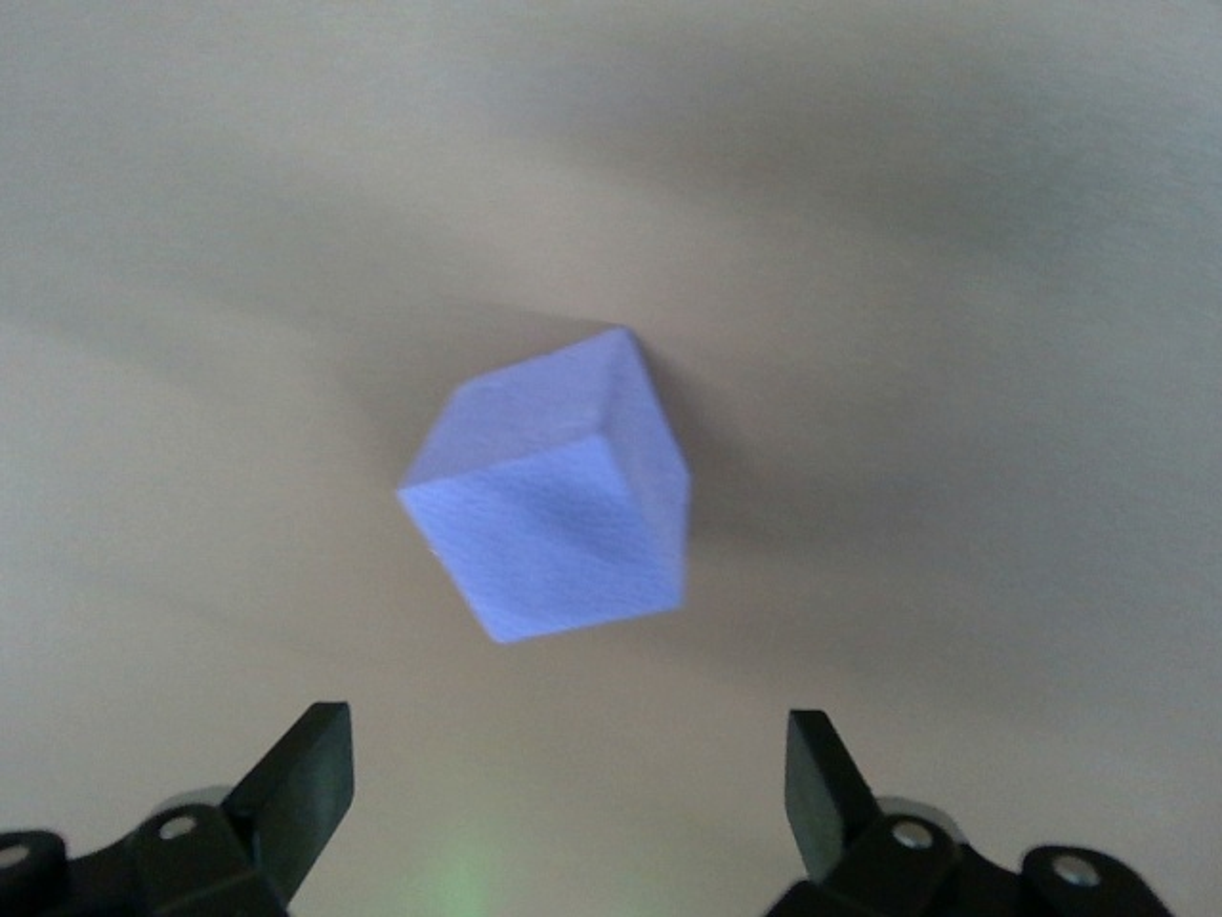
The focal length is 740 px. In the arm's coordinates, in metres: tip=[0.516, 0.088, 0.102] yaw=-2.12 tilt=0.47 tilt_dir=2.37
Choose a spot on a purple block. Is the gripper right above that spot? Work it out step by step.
Purple block: pixel (552, 509)
Spot straight below the gripper: (598, 598)
Gap right in the picture ≈ -0.011 m
Gap up in the picture ≈ 0.031 m
Picture right, in the arm's axes = (cos(yaw), sin(yaw)) = (cos(-2.12), sin(-2.12)) = (-0.522, -0.853)
Picture up, in the arm's axes = (-sin(yaw), cos(yaw)) = (0.853, -0.522)
Move = gap right × picture right + gap up × picture up = -0.011 × (-0.522, -0.853) + 0.031 × (0.853, -0.522) = (0.032, -0.007) m
Target = tip + move = (0.516, 0.088) + (0.032, -0.007) = (0.548, 0.081) m
Length of the move = √(0.032² + (-0.007)²) = 0.033 m
Lined up (within 0.02 m)? 0.033 ≥ 0.02, so no
